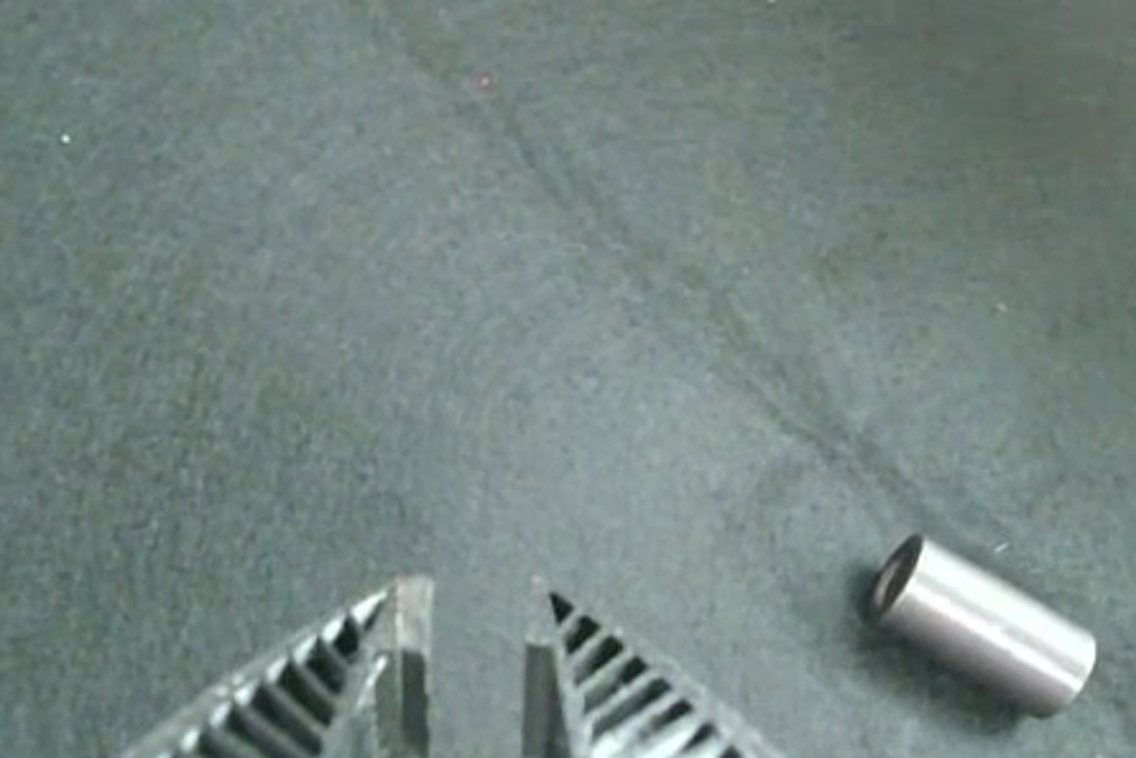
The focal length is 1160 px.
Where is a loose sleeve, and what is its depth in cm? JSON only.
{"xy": [979, 621], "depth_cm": 19.6}
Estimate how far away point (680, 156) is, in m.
0.243
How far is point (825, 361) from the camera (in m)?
0.226
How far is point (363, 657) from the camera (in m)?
0.113
